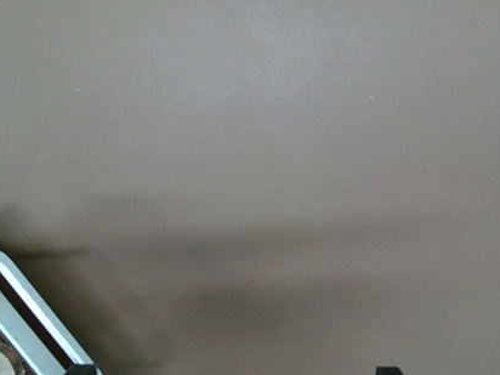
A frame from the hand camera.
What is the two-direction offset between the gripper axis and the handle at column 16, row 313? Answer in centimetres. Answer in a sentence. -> It's 20.9 centimeters left and 8.9 centimeters down in the gripper's frame.
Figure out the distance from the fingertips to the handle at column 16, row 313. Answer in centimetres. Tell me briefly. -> 33.1 centimeters.
